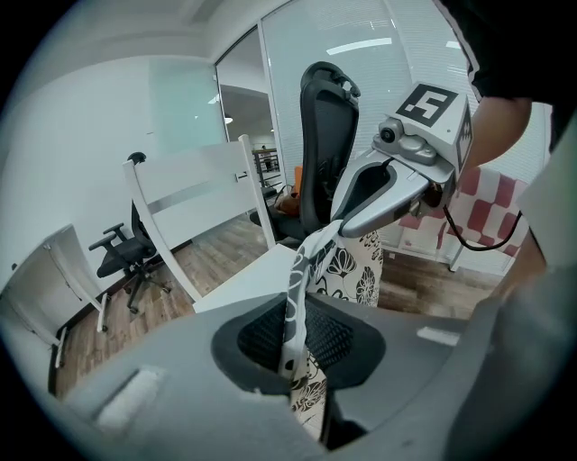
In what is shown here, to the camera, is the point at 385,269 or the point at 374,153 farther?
the point at 385,269

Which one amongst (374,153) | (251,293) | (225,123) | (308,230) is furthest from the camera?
(225,123)

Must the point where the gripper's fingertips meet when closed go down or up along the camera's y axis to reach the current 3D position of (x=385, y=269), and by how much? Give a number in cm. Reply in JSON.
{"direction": "down", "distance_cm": 26.0}

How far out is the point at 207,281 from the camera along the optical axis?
0.98 meters

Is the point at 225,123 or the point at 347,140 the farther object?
the point at 225,123

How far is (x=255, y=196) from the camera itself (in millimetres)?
471

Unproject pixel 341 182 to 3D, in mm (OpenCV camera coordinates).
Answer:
(65, -60, 169)

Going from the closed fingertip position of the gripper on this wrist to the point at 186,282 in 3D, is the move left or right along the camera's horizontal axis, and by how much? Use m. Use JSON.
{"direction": "left", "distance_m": 0.314}

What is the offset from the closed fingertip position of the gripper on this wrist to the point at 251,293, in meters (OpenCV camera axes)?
(-0.130, 0.151, 0.274)

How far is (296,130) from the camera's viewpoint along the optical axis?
1018mm

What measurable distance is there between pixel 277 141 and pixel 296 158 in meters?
0.26

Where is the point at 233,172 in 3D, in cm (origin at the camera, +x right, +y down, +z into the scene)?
(-18.4, -17.3, 39.0)

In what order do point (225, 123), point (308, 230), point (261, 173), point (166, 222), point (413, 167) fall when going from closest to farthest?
point (413, 167), point (166, 222), point (308, 230), point (225, 123), point (261, 173)

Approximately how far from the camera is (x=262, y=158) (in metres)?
2.57

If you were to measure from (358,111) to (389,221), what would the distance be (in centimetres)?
79.0

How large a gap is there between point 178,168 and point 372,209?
0.42 meters

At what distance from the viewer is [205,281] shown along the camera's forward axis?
3.229ft

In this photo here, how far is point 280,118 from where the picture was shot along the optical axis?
1.03 m

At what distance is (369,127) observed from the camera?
71.5 cm

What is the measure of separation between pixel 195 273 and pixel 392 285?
1598 mm

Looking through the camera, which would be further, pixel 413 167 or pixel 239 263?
pixel 239 263

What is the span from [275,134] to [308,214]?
3.343ft

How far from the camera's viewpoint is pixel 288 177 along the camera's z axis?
130.1cm

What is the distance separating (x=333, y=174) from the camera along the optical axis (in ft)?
2.25

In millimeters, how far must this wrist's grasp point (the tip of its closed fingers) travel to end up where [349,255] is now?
77

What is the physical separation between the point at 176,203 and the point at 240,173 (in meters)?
0.21

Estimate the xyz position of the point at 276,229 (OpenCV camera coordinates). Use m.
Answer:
(-0.083, 0.009, 0.731)
